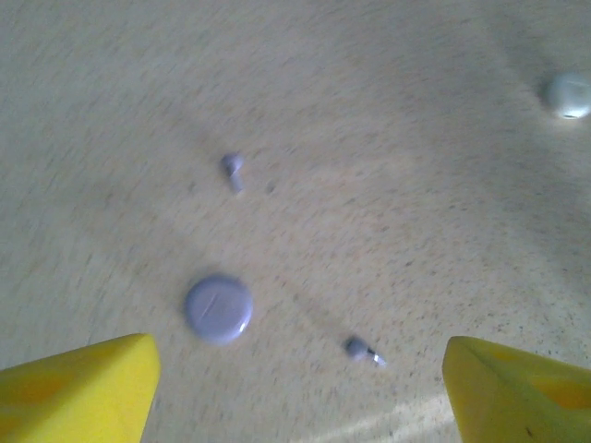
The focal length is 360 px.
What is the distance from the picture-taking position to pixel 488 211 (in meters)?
0.338

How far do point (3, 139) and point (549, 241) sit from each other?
48.5 centimetres

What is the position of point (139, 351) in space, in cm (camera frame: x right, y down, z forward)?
(-3.7, 3.1, 8.4)

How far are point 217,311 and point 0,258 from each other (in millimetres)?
165

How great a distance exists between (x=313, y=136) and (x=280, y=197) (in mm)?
65

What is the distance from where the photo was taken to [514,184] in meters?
0.349

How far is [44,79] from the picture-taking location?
291 mm

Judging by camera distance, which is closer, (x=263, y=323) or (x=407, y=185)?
(x=263, y=323)

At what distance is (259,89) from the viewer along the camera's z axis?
32.2 cm

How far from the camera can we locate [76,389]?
64mm

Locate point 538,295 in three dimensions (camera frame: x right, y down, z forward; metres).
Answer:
(0.226, 0.070, 0.331)

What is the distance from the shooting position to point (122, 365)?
7.6 cm

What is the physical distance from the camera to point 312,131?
1.060ft

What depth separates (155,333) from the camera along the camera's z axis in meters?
0.270

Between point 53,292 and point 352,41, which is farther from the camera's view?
point 352,41

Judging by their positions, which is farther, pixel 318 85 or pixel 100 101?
pixel 318 85

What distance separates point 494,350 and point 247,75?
0.305m
